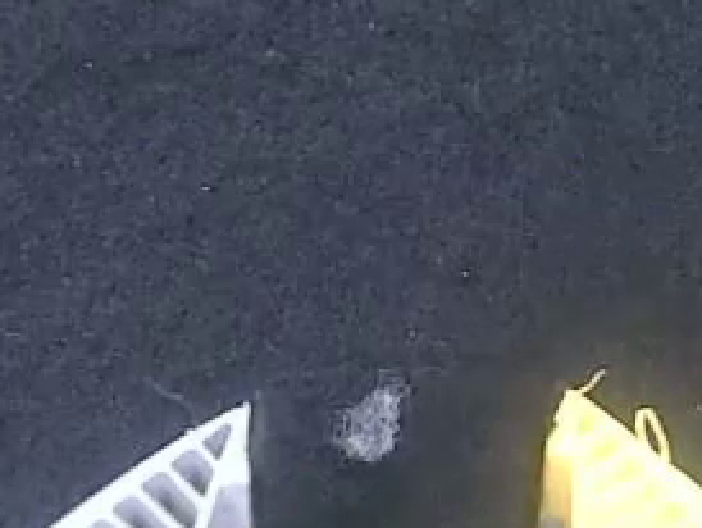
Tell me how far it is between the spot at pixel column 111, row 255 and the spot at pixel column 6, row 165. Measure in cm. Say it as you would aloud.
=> Two centimetres.
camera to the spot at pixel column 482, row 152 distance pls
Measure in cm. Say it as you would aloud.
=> Eighteen centimetres.
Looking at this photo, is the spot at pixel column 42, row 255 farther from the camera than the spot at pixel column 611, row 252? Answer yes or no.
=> No.
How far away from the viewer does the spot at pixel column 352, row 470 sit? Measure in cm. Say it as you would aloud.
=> Seventeen centimetres.
